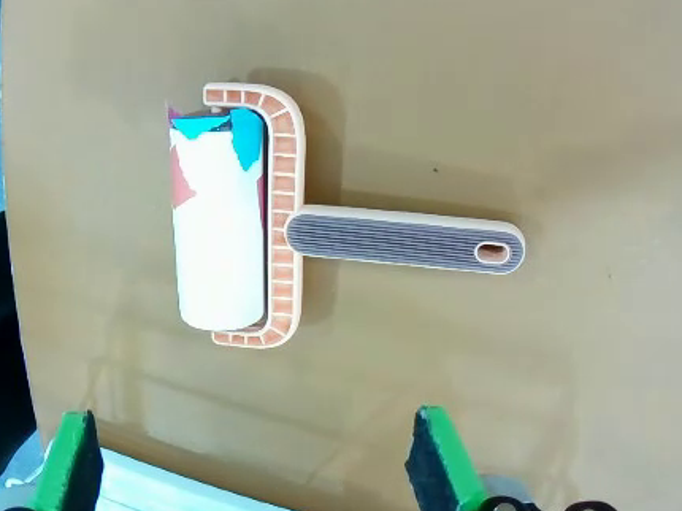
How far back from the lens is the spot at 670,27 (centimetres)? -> about 22.4 cm
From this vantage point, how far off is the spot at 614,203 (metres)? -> about 0.263 m
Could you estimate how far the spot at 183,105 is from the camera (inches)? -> about 12.0 in
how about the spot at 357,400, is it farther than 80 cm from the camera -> no
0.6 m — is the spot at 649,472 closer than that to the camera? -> yes
